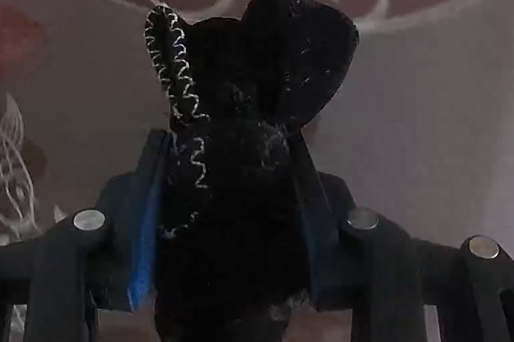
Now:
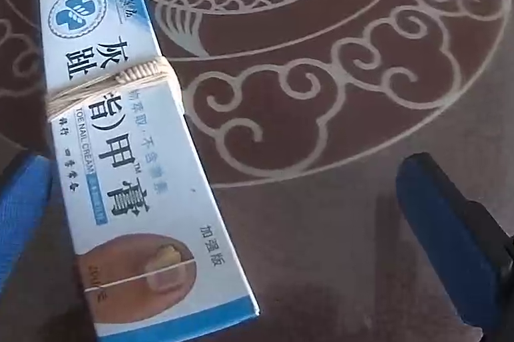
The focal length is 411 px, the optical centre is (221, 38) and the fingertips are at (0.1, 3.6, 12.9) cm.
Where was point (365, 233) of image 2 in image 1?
[415, 80]
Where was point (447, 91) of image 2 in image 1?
out of view
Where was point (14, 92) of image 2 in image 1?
out of view
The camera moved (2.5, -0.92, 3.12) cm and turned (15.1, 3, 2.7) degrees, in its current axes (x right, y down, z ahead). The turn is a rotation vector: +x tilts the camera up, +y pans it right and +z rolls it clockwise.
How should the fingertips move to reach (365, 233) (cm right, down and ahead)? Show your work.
In image 1: (415, 80)
Lens distortion: too large to triangulate
Depth ~ 11.0 cm
Right of the camera ~ 4.4 cm
Down from the camera ~ 6.0 cm
Offset = (right, down, depth) - fingertips = (4.4, 6.0, 11.0) - (0.1, 3.6, 12.9) = (4.3, 2.4, -1.9) cm
Between the fingers? maybe
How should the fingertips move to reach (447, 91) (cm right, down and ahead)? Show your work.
In image 1: out of view, so can't triangulate
Depth ~ 13.8 cm
Right of the camera ~ 8.6 cm
Down from the camera ~ 2.0 cm
Offset = (right, down, depth) - fingertips = (8.6, 2.0, 13.8) - (0.1, 3.6, 12.9) = (8.5, -1.6, 0.9) cm
Between the fingers? no
